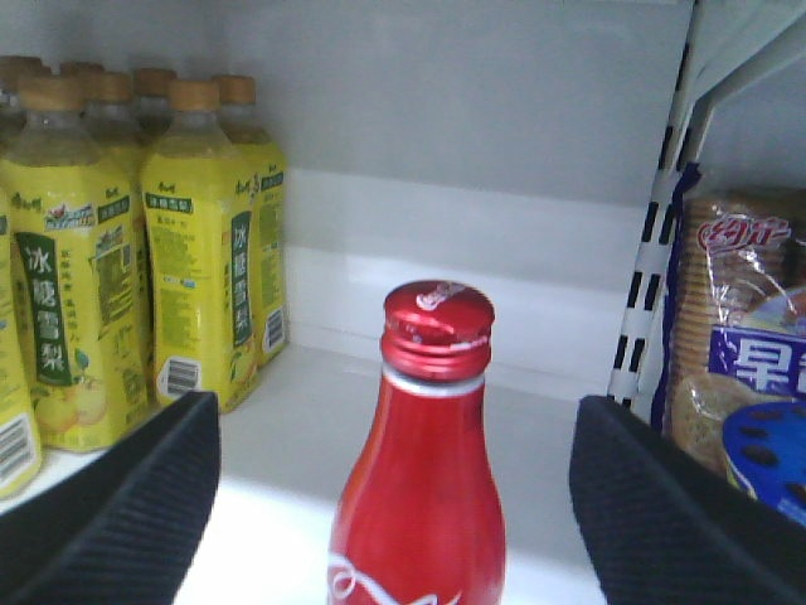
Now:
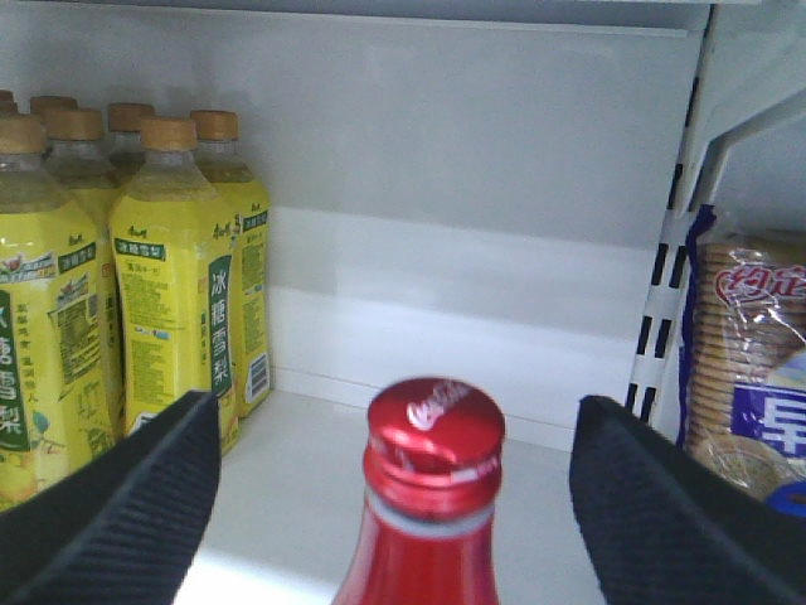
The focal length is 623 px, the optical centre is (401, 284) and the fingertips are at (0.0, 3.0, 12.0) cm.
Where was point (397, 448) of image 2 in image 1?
[408, 325]
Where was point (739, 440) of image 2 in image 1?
[716, 378]
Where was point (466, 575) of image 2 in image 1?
[462, 428]
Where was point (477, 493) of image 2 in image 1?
[471, 363]
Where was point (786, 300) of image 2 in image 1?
[762, 249]
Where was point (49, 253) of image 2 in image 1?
[89, 204]
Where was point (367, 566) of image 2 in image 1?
[383, 423]
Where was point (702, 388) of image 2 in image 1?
[683, 333]
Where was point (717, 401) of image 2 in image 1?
[697, 343]
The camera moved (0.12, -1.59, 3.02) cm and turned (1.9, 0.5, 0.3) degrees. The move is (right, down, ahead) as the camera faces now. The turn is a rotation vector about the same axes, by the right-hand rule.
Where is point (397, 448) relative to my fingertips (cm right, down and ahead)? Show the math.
In image 1: (408, 325)
Lens distortion: small
Corrected for the turn = (408, 325) rotated by (-1.9, -0.5, -0.3) degrees = (403, 346)
Parallax in y = 346 - 448 = -102 px
Pixels from centre = 346 - 284 = 62 px
Depth = (focal length × move down - pixels from centre × move ahead) / parallax = (623 × (-1.59) - 62 × 3.02) / (-102) = (-990.57 - 187.24) / (-102) = -1177.81 / (-102) = 11.5 cm
Right of the camera = (x - centre x) × depth / focal length = (397 - 401) × 11.5 / 623 = -0.1 cm
Down from the camera = (y - centre y) × depth / focal length = (448 - 284) × 11.5 / 623 = 3.0 cm
From the fingertips = (right, down, depth) - fingertips = (-0.1, 3.0, 11.5) - (0.0, 3.0, 12.0) = (-0.1, 0.0, -0.5) cm
Would closing now pinch that exact spot? yes
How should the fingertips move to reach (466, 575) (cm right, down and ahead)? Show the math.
In image 1: (462, 428)
Lens distortion: small
Corrected for the turn = (462, 428) rotated by (-1.9, -0.5, -0.3) degrees = (458, 449)
Parallax in y = 449 - 575 = -126 px
Pixels from centre = 449 - 284 = 165 px
Depth = (focal length × move down - pixels from centre × move ahead) / parallax = (623 × (-1.59) - 165 × 3.02) / (-126) = (-990.57 - 498.3) / (-126) = -1488.87 / (-126) = 11.8 cm
Right of the camera = (x - centre x) × depth / focal length = (466 - 401) × 11.8 / 623 = 1.2 cm
Down from the camera = (y - centre y) × depth / focal length = (575 - 284) × 11.8 / 623 = 5.5 cm
From the fingertips = (right, down, depth) - fingertips = (1.2, 5.5, 11.8) - (0.0, 3.0, 12.0) = (1.2, 2.5, -0.2) cm
Would closing now pinch that exact spot? no
